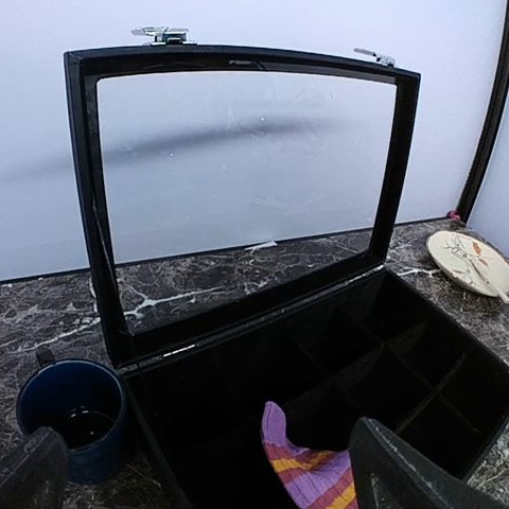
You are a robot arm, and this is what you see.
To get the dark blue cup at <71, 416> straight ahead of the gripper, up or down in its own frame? Shift down.
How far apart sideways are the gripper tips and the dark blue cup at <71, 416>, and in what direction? From here, 0.130 metres left.
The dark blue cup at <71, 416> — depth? 0.317 metres, roughly.
